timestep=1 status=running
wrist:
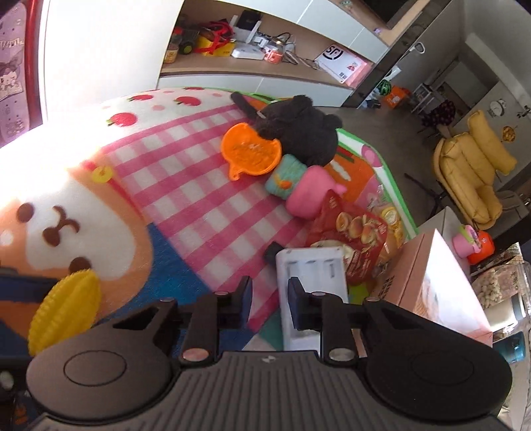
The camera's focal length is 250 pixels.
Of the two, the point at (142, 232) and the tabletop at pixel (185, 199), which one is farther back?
the tabletop at pixel (185, 199)
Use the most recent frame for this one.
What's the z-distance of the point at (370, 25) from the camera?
1.321 m
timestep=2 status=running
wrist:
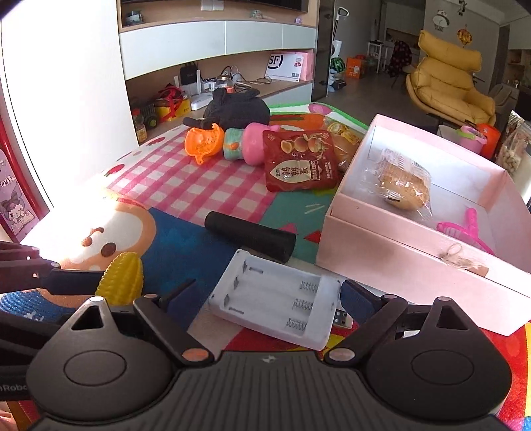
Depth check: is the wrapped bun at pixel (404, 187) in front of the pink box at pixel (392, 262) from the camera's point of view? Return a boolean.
false
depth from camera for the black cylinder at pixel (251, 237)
0.186 m
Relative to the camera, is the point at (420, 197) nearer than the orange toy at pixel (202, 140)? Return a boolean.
true
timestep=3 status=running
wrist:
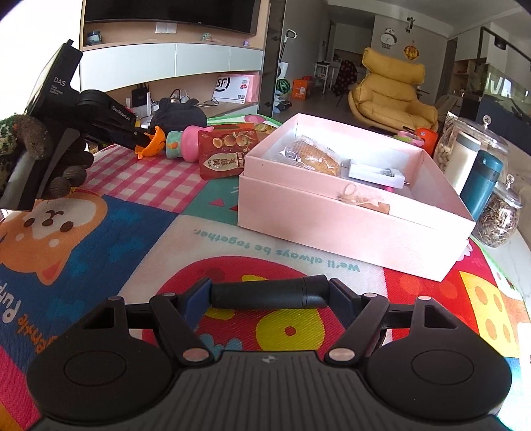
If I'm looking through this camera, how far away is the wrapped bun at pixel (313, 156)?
0.269 m
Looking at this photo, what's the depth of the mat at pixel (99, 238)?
0.187 m
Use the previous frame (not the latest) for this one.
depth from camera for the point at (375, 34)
3.923 m
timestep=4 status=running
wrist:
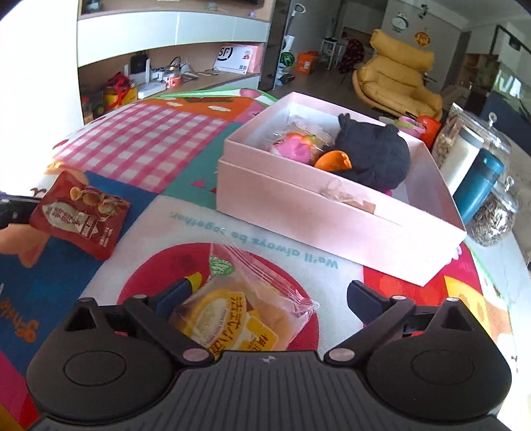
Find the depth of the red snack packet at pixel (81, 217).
0.145 m
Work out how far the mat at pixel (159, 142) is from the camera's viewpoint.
0.282 m
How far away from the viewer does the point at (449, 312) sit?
0.070 m
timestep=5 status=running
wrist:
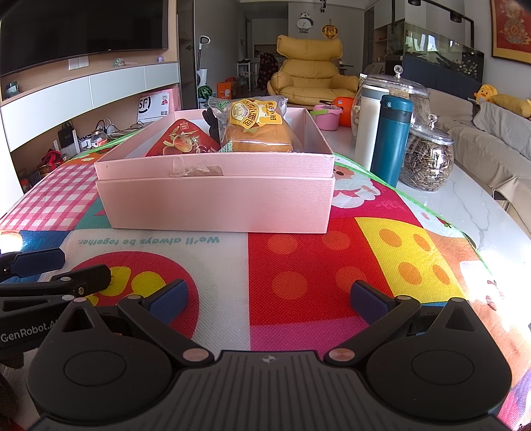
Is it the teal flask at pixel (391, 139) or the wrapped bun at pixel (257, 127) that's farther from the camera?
the teal flask
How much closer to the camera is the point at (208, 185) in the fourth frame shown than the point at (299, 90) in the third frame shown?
3.515 m
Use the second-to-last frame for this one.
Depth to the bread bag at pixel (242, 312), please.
0.105 m
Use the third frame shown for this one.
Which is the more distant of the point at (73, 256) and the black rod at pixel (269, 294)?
the point at (73, 256)
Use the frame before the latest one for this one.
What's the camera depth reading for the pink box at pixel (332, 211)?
0.174 m
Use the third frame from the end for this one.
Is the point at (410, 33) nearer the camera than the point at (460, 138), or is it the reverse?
the point at (460, 138)
